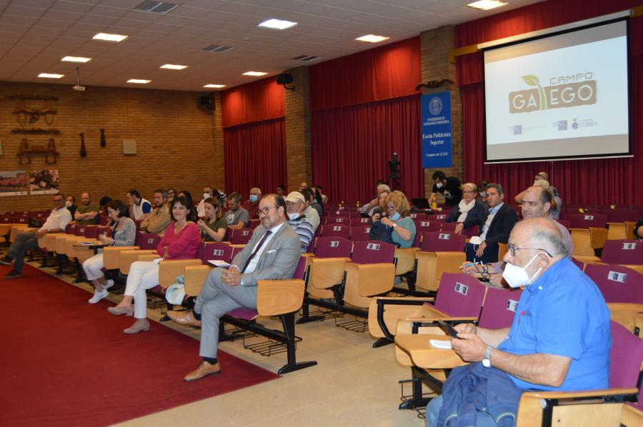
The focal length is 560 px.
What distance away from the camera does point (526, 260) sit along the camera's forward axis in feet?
7.29

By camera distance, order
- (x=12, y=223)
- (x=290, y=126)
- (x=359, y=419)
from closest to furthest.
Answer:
(x=359, y=419)
(x=12, y=223)
(x=290, y=126)

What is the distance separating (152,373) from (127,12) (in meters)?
7.29

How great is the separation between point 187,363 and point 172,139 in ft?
47.8

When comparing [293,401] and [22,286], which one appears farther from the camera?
[22,286]

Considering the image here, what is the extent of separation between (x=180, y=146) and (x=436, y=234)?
14.1 meters

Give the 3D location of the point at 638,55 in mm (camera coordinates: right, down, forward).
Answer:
(4998, -2496, 8836)

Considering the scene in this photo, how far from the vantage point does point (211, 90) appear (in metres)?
18.4

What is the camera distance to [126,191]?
17.1 m

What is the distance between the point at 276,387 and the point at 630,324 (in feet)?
7.33

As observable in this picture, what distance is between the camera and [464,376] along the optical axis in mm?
2293

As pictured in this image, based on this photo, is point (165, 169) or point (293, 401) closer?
point (293, 401)

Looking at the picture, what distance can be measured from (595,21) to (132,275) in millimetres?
7873

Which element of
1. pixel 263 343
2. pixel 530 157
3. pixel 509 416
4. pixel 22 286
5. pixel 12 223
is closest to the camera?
pixel 509 416

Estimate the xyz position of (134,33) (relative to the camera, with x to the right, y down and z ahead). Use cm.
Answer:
(-364, -350, 1092)

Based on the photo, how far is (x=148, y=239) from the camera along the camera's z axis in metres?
6.73

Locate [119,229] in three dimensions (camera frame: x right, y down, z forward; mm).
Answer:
(-2525, 201, 7008)

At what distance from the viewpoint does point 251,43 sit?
12078mm

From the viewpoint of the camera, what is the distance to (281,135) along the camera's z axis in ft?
53.5

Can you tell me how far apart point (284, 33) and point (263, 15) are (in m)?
1.32

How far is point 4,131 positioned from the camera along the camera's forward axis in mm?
15242

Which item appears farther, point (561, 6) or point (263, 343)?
point (561, 6)

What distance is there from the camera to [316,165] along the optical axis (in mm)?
15078
